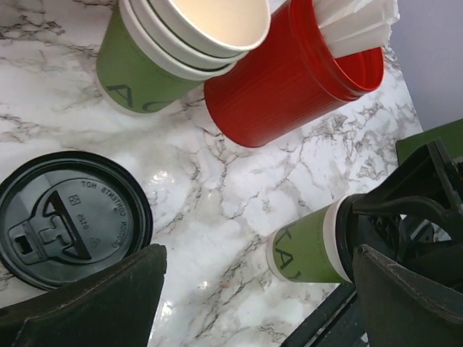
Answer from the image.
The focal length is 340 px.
What's the z-distance of the loose black lid at pixel x=72, y=219 from the camera? Report lengths in cm.
Answer: Roughly 22.0cm
What's the fingertip-to-target distance if the target is the cup at pixel x=309, y=248? Report lengths in cm.
Answer: Roughly 17.6cm
Tell me the sideways offset of the loose black lid at pixel x=72, y=219 relative to the end effector. Report lengths in cm.
Answer: Left by 12.5cm
